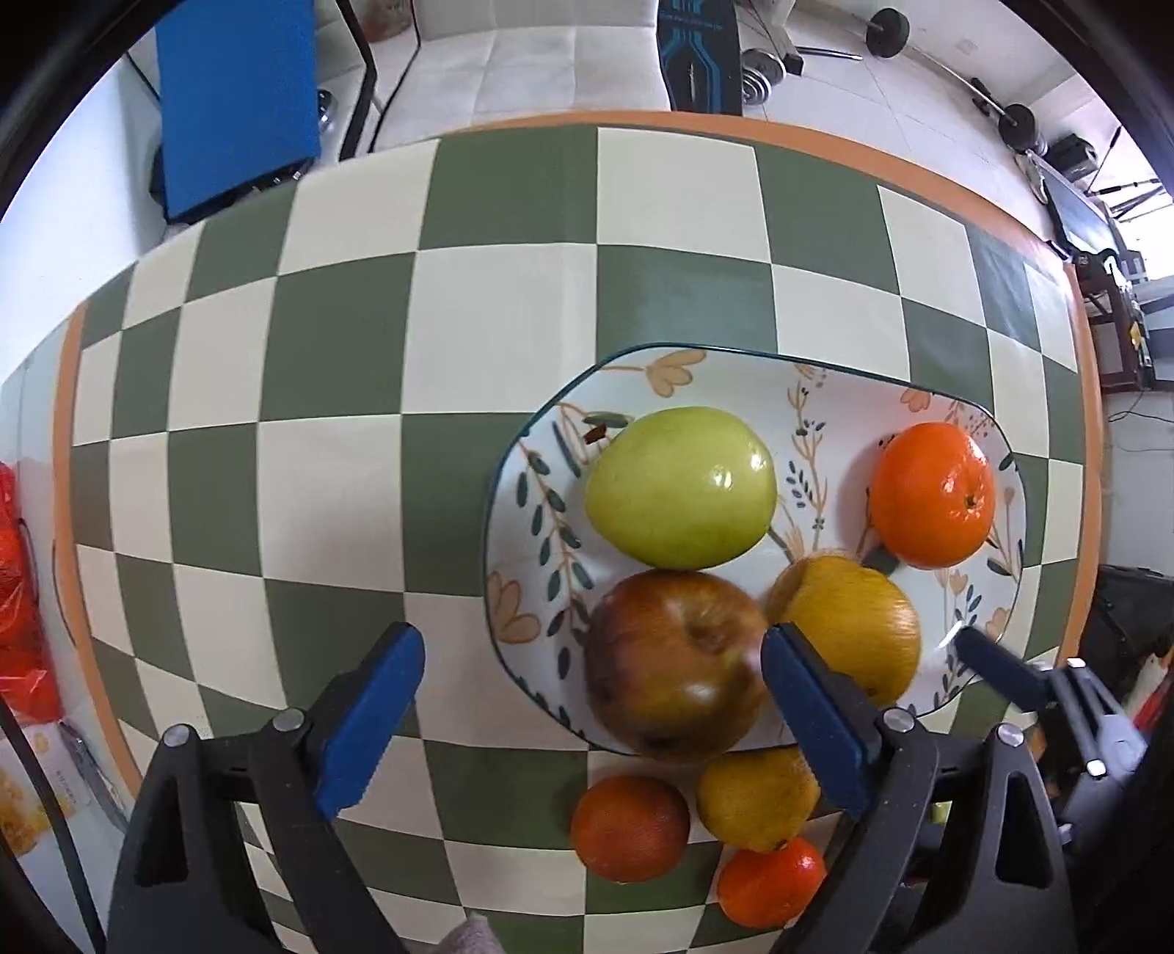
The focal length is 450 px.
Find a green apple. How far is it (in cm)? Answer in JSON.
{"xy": [682, 492], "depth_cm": 12.4}
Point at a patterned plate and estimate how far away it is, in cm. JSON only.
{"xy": [825, 422], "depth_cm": 16.7}
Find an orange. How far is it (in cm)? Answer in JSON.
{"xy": [931, 494], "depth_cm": 13.4}
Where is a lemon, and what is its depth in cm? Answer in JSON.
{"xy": [756, 800], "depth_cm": 14.4}
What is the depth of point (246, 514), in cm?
17.4
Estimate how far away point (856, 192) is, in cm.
17.3
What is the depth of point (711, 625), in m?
0.122
